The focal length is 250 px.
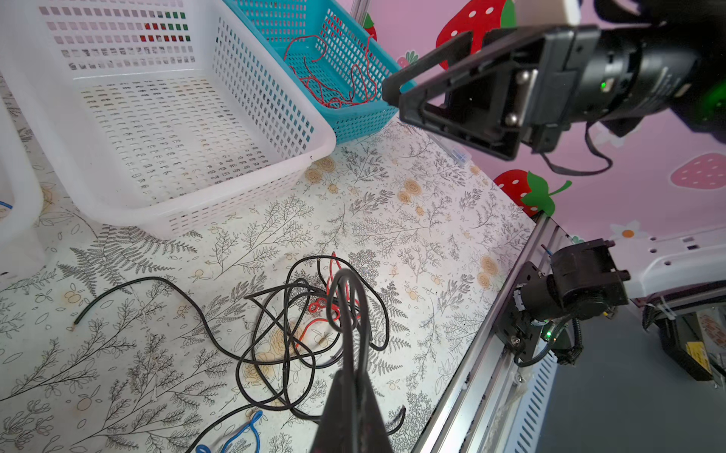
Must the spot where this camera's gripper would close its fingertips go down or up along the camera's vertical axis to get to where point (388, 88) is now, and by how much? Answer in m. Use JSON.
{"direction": "up", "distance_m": 0.168}

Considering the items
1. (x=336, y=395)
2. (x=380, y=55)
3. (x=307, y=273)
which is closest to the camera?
(x=336, y=395)

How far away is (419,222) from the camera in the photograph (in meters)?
0.47

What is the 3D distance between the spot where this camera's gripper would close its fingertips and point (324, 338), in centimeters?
23.3

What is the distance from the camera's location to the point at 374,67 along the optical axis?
53.7 centimetres

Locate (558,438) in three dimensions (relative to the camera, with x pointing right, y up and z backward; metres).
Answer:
(0.294, -0.266, -0.360)

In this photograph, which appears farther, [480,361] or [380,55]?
[380,55]

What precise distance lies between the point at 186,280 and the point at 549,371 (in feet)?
1.79

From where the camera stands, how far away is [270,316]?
0.30m

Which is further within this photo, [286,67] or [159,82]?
[159,82]

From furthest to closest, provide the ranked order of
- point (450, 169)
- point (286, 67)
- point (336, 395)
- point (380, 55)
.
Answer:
1. point (450, 169)
2. point (380, 55)
3. point (286, 67)
4. point (336, 395)

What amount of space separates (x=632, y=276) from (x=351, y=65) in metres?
0.59

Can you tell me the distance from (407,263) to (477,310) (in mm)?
139

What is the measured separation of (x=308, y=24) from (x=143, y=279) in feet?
1.99

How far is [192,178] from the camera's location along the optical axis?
0.35 meters

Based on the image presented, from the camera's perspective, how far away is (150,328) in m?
0.26

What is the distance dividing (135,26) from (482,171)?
712 mm

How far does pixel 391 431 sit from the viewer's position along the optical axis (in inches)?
11.48

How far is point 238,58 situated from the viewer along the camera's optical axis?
1.303 feet

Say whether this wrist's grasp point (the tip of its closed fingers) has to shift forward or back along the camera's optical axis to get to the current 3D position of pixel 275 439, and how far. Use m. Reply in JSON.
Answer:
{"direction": "forward", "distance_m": 0.158}

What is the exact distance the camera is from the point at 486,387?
0.36m

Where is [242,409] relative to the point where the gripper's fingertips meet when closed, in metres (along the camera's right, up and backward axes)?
(-0.109, -0.110, -0.160)

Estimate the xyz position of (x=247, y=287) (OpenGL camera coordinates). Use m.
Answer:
(-0.128, -0.057, -0.310)

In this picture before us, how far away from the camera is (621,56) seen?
164 millimetres

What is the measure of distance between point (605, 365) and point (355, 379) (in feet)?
2.03

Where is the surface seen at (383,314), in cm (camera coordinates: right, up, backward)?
(4.4, -10.2, -35.8)

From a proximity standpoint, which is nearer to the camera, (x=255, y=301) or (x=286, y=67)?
(x=255, y=301)
